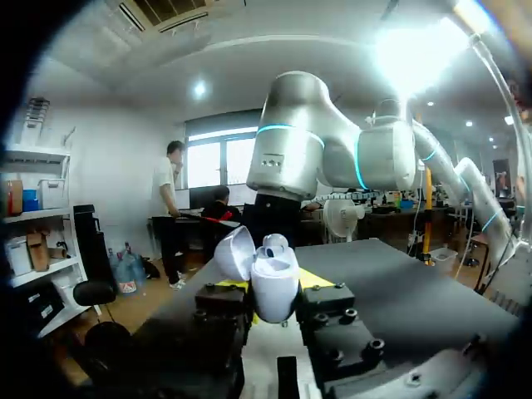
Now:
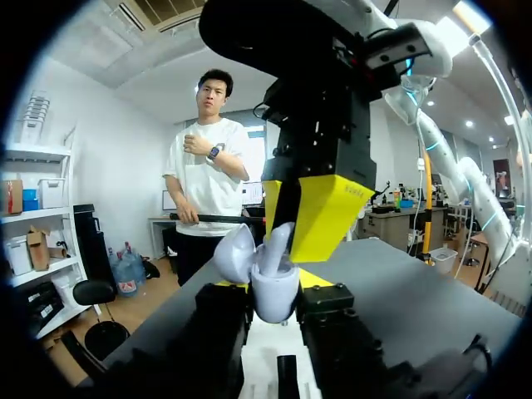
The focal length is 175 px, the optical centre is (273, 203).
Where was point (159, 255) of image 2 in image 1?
[159, 256]
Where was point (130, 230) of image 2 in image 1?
[130, 231]
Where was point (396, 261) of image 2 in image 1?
[395, 261]
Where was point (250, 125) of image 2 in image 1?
[250, 125]
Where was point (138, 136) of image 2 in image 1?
[138, 137]
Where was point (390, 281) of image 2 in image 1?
[389, 281]
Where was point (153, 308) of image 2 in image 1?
[153, 309]
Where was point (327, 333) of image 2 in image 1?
on the gripper
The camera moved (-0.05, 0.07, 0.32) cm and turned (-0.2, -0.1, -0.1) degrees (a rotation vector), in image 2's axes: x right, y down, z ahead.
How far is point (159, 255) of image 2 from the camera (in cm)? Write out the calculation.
In image 1: (159, 256)
Lens distortion: too large to triangulate
Depth ≈ 240.6 cm
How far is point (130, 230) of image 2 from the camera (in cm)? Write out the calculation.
In image 1: (130, 231)
Lens distortion: too large to triangulate
Depth ≈ 189.2 cm
